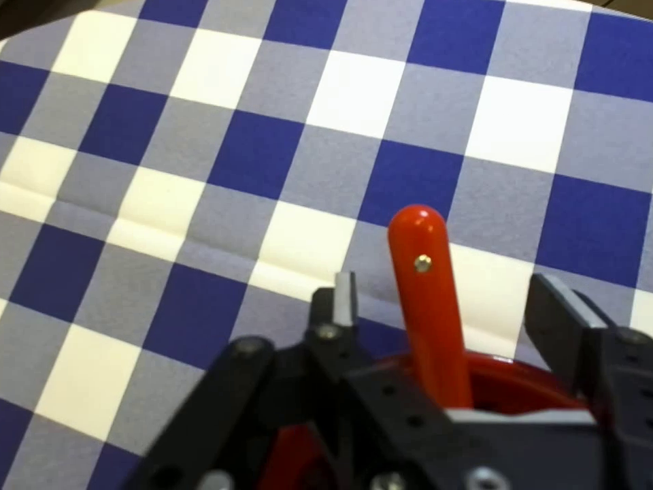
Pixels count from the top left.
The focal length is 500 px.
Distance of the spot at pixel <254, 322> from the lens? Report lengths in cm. 23.3 cm
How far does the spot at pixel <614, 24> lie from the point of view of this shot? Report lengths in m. 0.235 m
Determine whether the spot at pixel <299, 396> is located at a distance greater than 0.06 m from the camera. yes
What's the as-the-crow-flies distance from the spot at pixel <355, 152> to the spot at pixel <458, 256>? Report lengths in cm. 7.3 cm
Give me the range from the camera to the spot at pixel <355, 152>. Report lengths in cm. 24.6 cm
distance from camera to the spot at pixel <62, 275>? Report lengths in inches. 10.4 in
